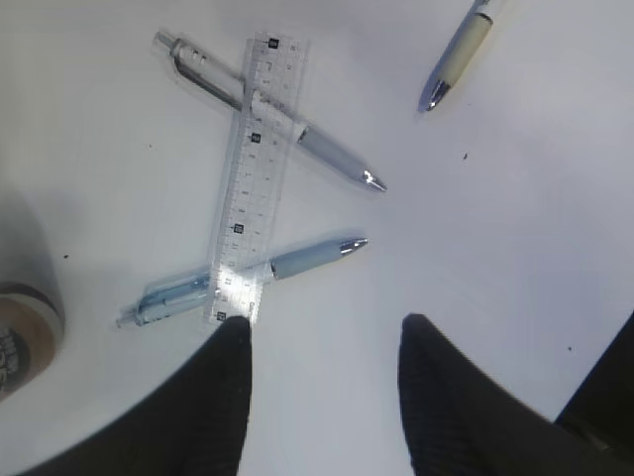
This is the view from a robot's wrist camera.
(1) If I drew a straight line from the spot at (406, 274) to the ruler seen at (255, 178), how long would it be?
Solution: 10.2 centimetres
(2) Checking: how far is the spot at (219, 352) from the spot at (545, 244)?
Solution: 23.4 centimetres
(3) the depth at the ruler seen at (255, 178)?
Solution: 27.3 centimetres
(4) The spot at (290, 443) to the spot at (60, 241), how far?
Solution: 17.8 centimetres
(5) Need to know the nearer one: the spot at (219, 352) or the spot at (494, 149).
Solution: the spot at (219, 352)
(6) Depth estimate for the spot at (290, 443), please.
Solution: 29.0 centimetres
